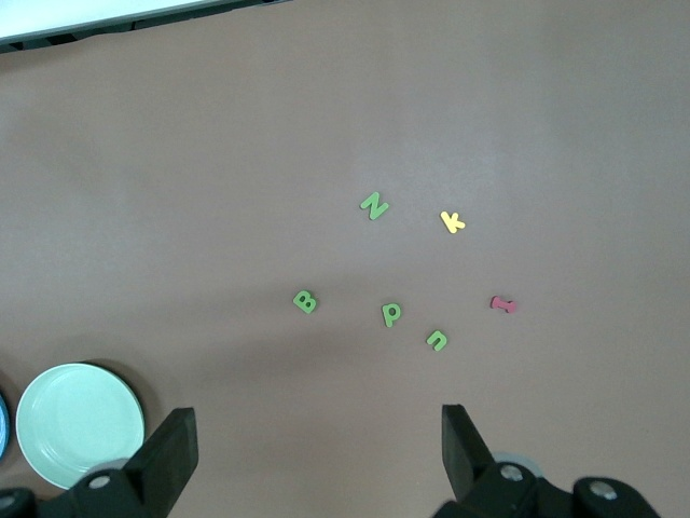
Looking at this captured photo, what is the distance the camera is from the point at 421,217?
59.0 centimetres

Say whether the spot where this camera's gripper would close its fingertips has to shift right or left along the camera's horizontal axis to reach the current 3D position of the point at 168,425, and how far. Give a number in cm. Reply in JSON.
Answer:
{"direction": "left", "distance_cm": 4.6}

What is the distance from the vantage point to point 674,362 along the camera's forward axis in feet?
1.91

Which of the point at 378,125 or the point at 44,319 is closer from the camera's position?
the point at 378,125

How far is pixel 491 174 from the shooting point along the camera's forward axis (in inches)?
22.81

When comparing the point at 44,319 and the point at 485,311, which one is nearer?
the point at 485,311

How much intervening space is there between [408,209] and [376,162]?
80mm

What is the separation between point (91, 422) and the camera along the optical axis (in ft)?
2.09

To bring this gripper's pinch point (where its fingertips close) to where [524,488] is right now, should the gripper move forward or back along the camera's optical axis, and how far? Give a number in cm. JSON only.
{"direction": "back", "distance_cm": 6.6}

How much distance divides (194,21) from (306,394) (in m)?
0.56

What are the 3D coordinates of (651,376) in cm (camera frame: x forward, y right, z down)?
(58.5, 43.2, 16.3)

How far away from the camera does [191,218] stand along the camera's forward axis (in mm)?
612

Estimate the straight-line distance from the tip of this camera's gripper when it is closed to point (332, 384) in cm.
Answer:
46.9

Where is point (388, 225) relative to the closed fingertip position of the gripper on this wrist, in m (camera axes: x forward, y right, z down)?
(0.430, 0.070, -0.110)

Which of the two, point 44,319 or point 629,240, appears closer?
point 629,240

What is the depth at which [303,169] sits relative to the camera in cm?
59.6

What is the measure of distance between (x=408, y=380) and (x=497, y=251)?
0.23 m

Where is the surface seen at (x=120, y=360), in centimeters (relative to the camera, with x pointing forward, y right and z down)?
(63.4, -34.8, 15.3)

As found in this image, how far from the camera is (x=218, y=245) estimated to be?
24.09 inches

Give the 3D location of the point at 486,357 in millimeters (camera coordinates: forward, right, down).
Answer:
(599, 201, 139)

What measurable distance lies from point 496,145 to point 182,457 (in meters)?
0.56

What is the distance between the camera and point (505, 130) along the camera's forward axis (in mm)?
574

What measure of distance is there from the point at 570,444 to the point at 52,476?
0.78m

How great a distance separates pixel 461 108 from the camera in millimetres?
576

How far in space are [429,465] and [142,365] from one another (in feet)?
1.50
